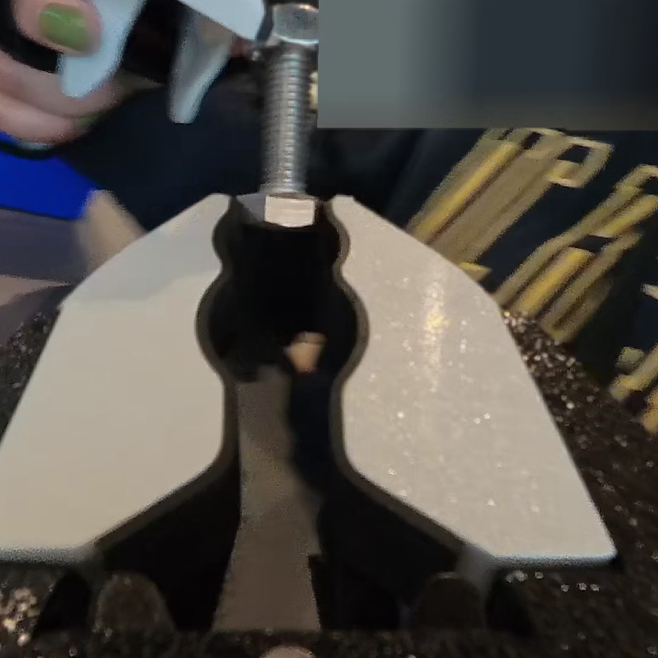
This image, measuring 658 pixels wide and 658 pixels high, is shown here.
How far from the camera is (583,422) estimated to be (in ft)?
0.270

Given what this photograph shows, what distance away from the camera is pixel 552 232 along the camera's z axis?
237 mm

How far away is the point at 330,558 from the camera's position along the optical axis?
24.9 cm

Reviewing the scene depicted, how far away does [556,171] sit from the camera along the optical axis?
0.815 ft

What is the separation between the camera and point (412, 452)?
0.077 m

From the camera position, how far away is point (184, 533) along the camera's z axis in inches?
2.83

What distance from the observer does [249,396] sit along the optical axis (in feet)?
1.031

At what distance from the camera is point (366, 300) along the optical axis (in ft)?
0.322

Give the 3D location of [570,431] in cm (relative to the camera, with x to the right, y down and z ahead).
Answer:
(2.9, 1.1, 8.1)

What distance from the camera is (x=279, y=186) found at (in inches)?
4.66
